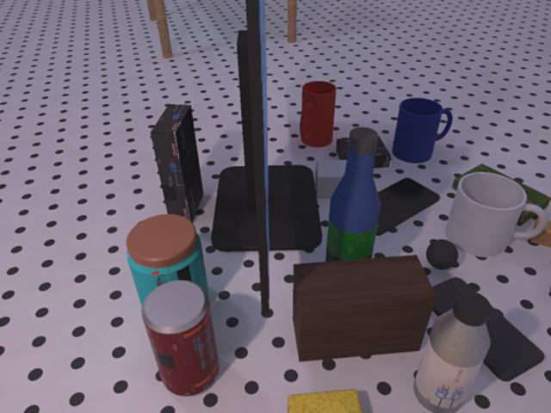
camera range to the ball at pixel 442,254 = 61.2 centimeters
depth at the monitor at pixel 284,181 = 79.6 centimeters
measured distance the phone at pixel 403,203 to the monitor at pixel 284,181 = 20.6 centimeters
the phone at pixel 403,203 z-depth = 74.5 centimeters
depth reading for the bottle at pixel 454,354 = 41.4 centimeters
